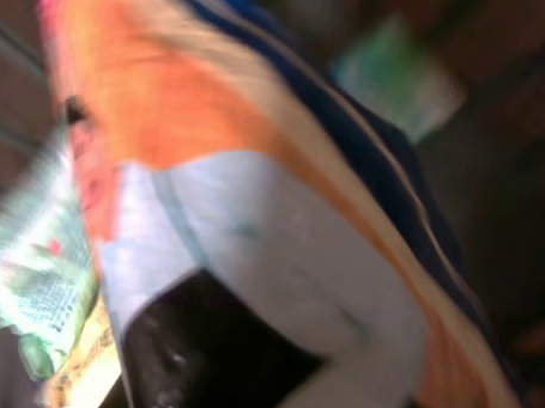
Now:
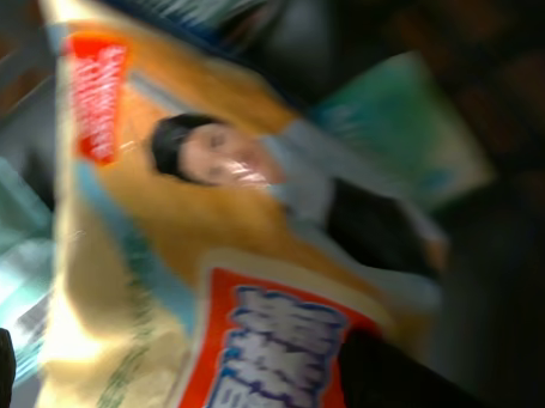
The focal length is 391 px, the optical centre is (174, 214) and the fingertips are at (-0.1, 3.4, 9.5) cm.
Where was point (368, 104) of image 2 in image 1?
[372, 65]
